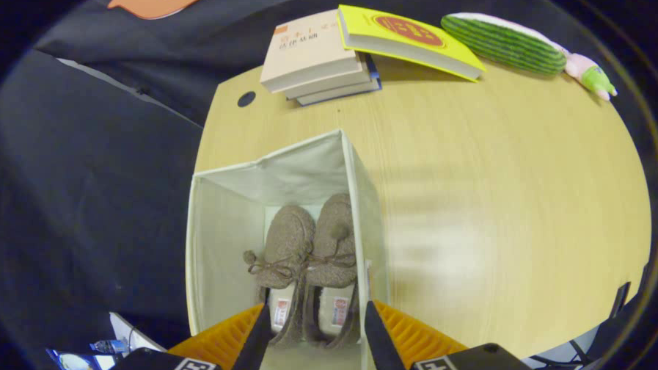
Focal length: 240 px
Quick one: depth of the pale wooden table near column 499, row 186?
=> Along the camera's viewing axis, the pale wooden table near column 499, row 186 is 11.5 in out.
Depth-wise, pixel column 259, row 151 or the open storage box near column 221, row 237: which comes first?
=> Of the two, pixel column 259, row 151 and the open storage box near column 221, row 237, the one nearest the camera is the open storage box near column 221, row 237.
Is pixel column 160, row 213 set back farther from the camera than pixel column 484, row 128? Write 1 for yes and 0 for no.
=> 1
